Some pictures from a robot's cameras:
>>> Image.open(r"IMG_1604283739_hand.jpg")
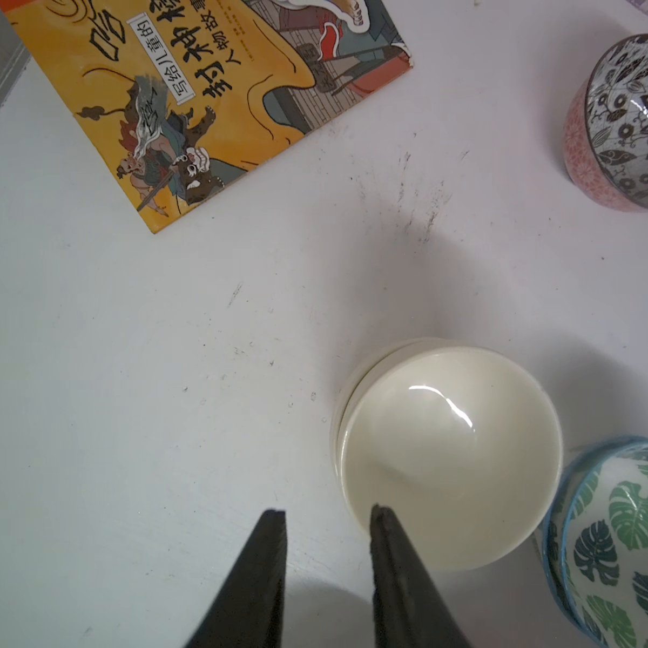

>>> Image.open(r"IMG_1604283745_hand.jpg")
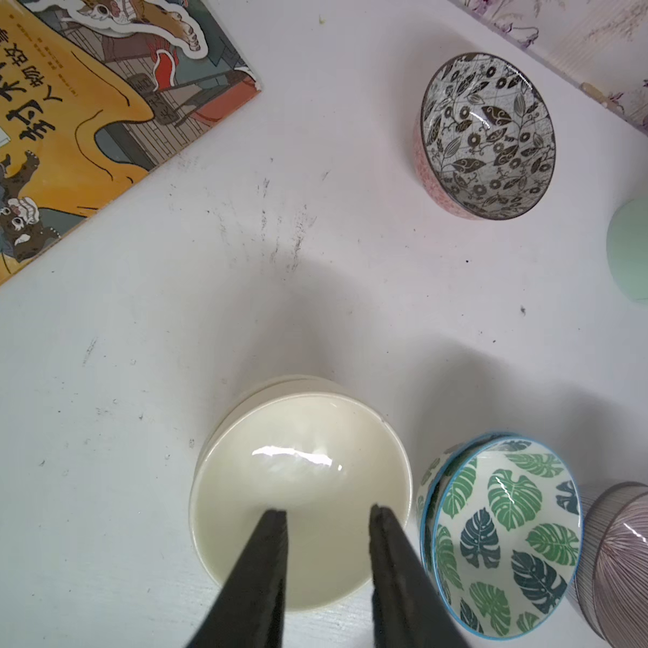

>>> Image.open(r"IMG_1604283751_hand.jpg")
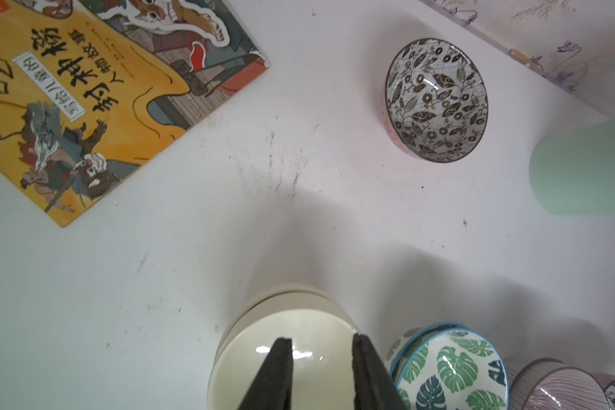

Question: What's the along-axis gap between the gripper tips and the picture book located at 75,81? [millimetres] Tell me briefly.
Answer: 178 millimeters or so.

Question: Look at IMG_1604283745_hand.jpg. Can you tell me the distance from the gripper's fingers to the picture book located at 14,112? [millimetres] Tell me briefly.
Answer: Approximately 288 millimeters.

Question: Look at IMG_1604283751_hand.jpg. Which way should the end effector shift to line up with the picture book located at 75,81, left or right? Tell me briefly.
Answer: From what I can see, left.

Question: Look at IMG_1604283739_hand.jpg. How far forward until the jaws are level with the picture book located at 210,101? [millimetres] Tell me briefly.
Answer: 225 millimeters along the approach axis.

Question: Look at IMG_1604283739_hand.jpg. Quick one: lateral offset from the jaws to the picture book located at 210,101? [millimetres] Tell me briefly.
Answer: Estimate: 82 millimeters left.

